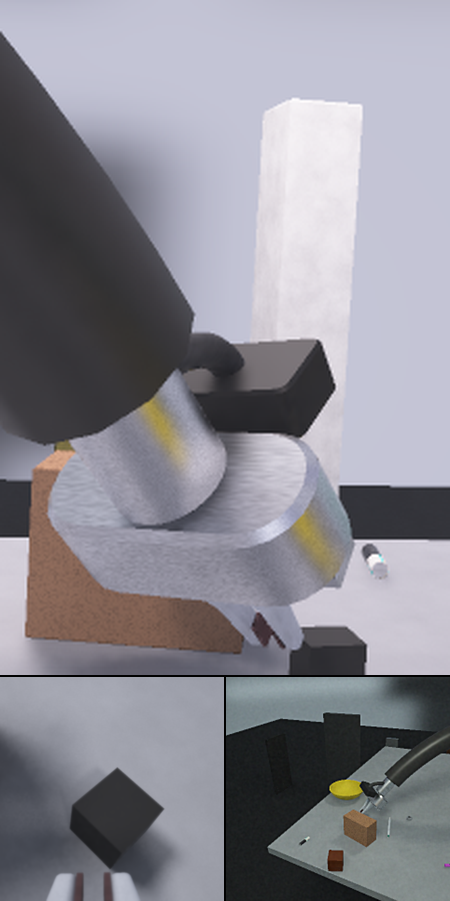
Question: What's the left-right and up-down distance between where the gripper is pointing and the block at x=113, y=816?
Answer: Right: 0.3 inches and up: 0.6 inches

Question: How far ahead of the fingertips is the block at x=113, y=816, measured along the gripper's pointing direction?
Answer: ~0.8 inches

